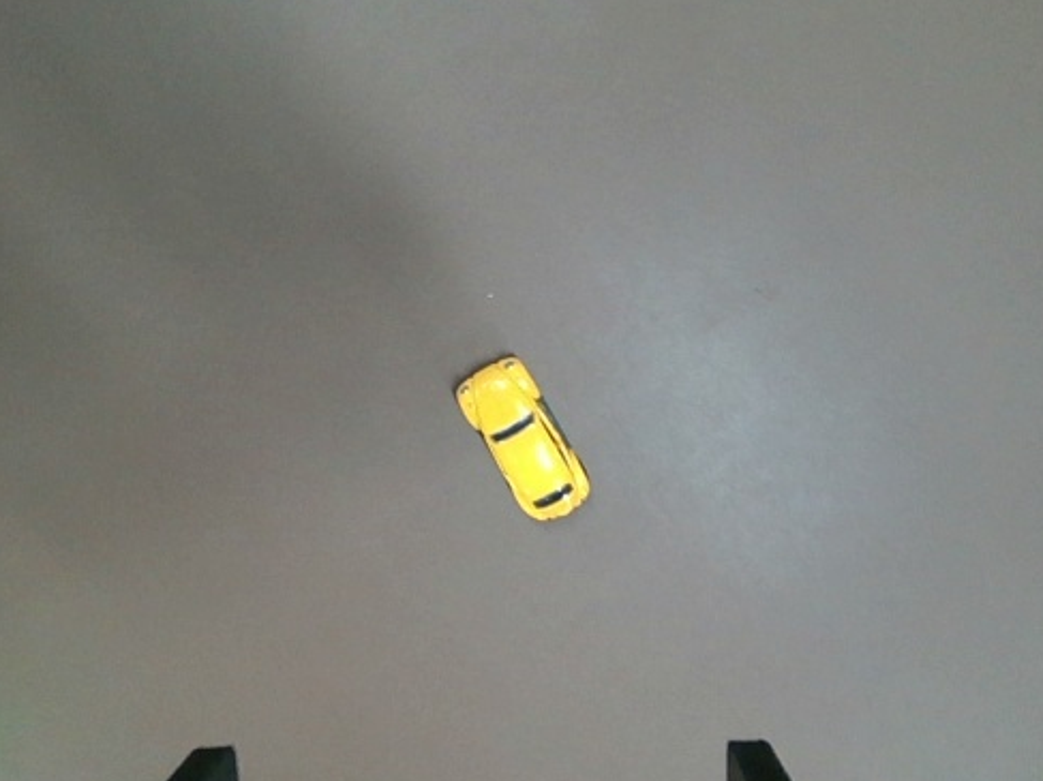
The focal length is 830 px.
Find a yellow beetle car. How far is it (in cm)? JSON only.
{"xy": [500, 396], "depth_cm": 48.7}
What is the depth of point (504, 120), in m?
0.48
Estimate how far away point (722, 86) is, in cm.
47.8
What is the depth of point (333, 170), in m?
0.48
